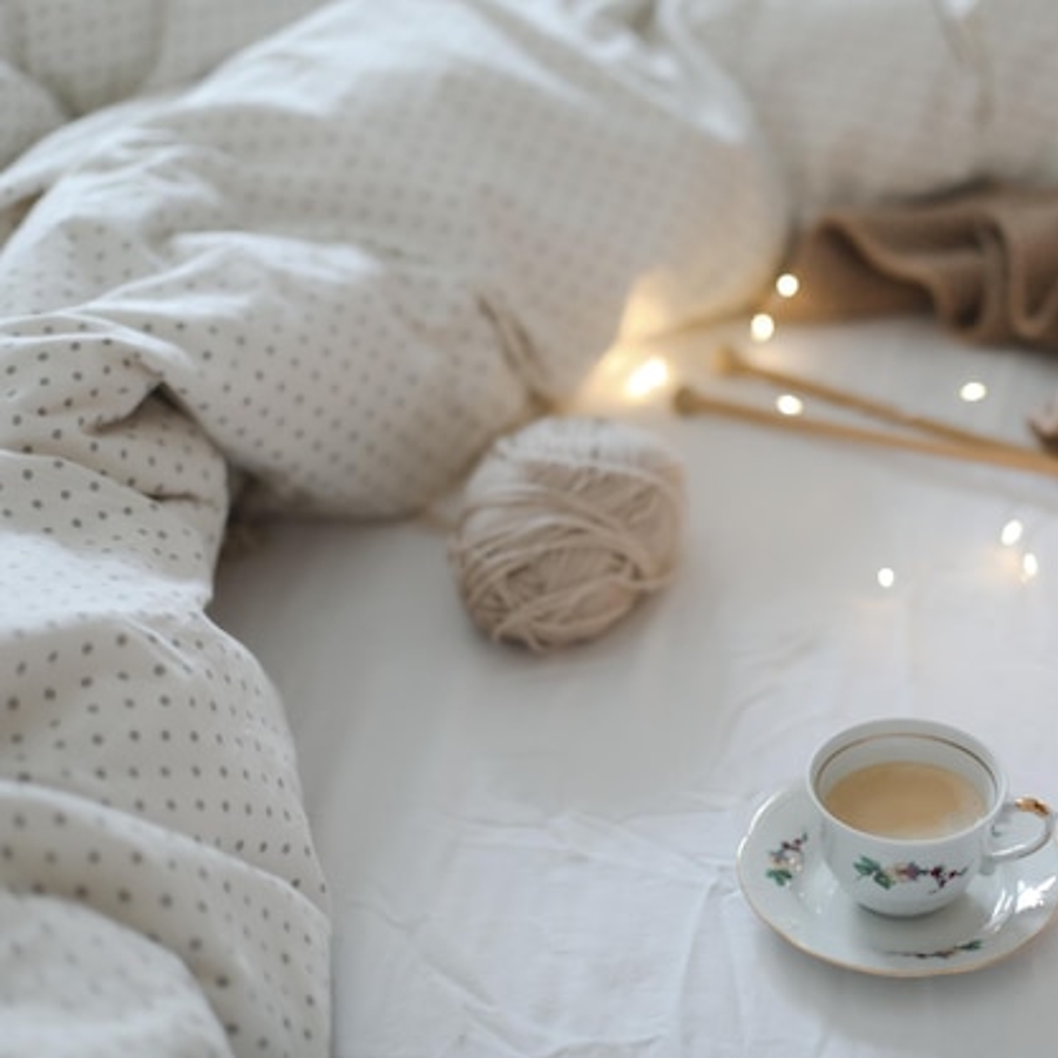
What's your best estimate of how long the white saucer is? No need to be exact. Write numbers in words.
Thirteen centimetres.
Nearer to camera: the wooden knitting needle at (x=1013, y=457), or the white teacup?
The white teacup.
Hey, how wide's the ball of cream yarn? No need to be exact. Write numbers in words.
Thirteen centimetres.
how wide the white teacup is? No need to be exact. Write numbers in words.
Eight centimetres.
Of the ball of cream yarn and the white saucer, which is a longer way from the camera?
The ball of cream yarn.
